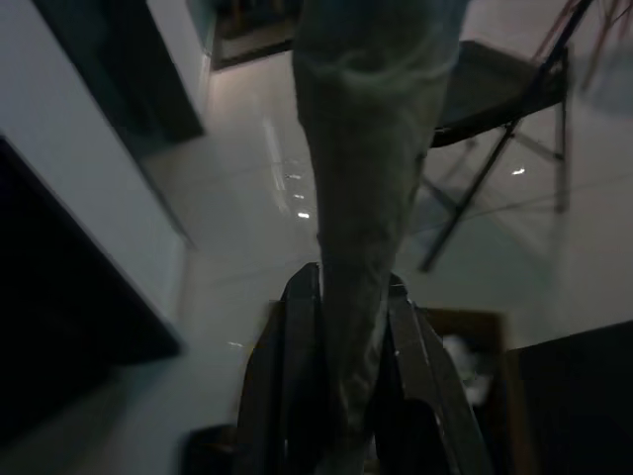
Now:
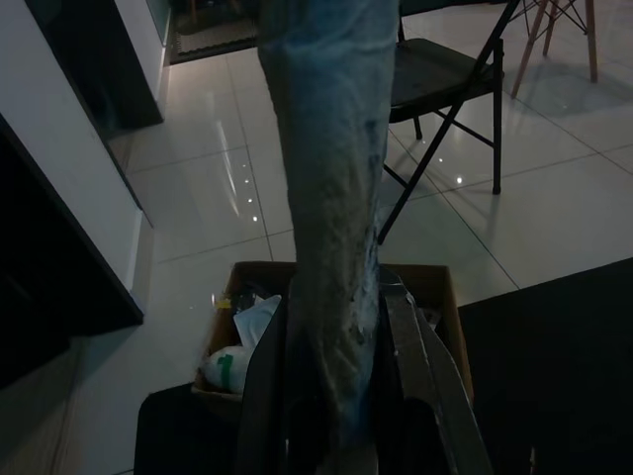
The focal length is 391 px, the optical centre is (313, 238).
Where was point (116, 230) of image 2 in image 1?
[156, 262]
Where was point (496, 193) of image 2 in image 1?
[559, 212]
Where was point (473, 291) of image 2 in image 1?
[532, 330]
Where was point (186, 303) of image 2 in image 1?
[225, 334]
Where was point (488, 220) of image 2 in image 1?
[550, 243]
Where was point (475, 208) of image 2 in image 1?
[535, 229]
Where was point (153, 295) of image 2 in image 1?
[194, 324]
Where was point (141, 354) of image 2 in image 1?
[182, 388]
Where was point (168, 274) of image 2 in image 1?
[209, 302]
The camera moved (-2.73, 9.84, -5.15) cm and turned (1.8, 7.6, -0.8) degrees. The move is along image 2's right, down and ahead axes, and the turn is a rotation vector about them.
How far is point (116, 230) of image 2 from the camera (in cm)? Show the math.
In image 1: (156, 262)
Lens distortion: small
Corrected for the turn = (156, 262) rotated by (-1.8, -7.6, 0.8) degrees = (91, 274)
Shift in y = 274 - 230 = 44 px
Pixels from centre = 274 - 238 = 36 px
Depth = (focal length * move down - pixels from centre * move ahead) / shift = (391 * 9.84 - 36 * (-5.15)) / 44 = (3847.44 - (-185.4)) / 44 = 4032.84 / 44 = 91.7 cm
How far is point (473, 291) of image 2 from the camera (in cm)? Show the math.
In image 1: (532, 330)
Lens distortion: small
Corrected for the turn = (532, 330) rotated by (-1.8, -7.6, 0.8) degrees = (468, 340)
Shift in y = 340 - 291 = 49 px
Pixels from centre = 340 - 238 = 102 px
Depth = (focal length * move down - pixels from centre * move ahead) / shift = (391 * 9.84 - 102 * (-5.15)) / 49 = (3847.44 - (-525.3)) / 49 = 4372.74 / 49 = 89.2 cm
